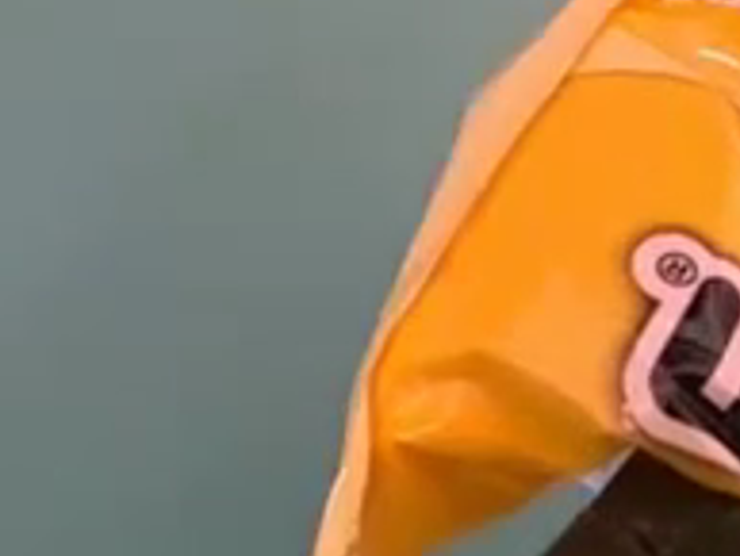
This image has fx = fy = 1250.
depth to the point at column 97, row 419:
17.4 centimeters.
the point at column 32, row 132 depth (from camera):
18.1 centimeters.
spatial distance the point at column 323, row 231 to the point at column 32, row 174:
4.4 centimeters.
